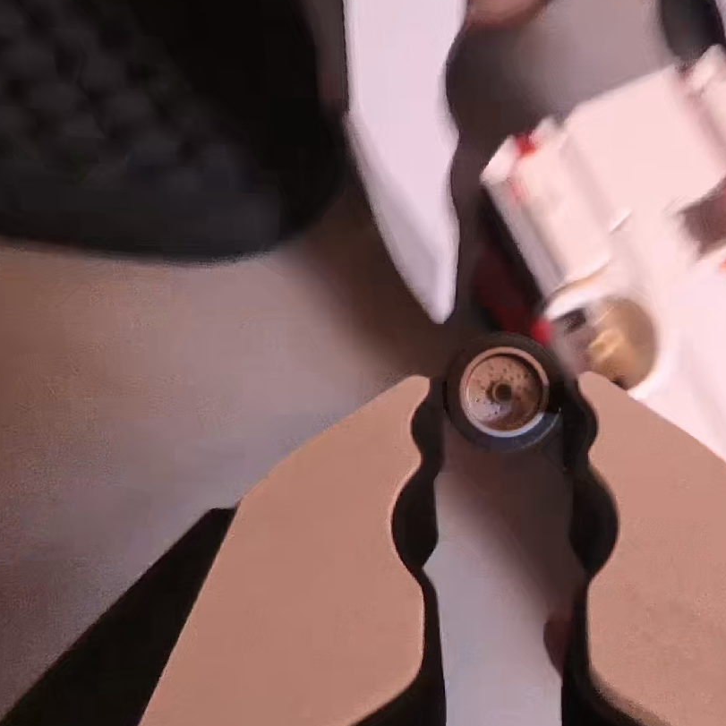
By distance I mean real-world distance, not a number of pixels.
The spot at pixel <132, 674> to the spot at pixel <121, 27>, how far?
approx 23.4 centimeters
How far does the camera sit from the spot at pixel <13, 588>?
Depth: 22.1 centimeters.
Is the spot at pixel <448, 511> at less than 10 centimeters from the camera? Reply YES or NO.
NO
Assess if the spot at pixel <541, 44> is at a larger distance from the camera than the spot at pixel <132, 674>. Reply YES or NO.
YES
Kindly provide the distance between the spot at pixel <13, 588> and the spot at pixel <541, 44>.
The distance is about 25.1 centimeters.
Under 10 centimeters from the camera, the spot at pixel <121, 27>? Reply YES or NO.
NO
